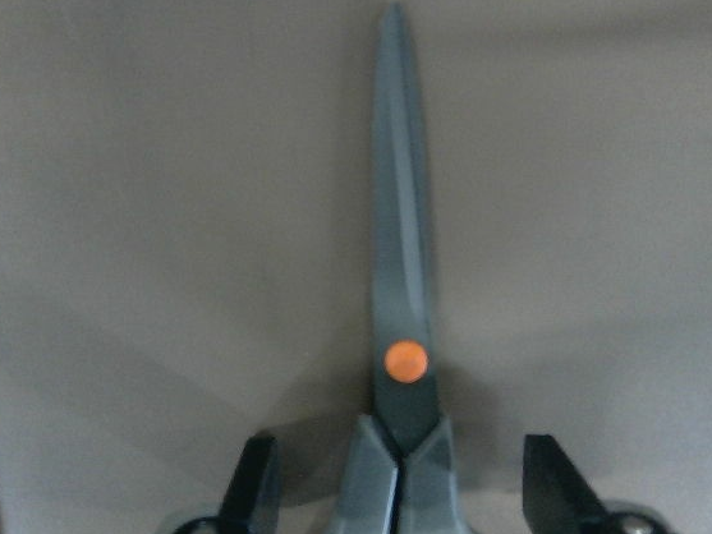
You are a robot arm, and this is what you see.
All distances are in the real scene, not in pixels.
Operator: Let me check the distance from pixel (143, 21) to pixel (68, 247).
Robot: About 2.1 in, straight-line.
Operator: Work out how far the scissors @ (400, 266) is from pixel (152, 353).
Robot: Looks like 2.5 in.
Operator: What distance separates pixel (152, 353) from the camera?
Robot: It's about 5.6 in away.
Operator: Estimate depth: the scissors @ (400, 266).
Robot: The depth is 5.5 in.
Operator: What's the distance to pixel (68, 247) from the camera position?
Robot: 5.4 in or so.
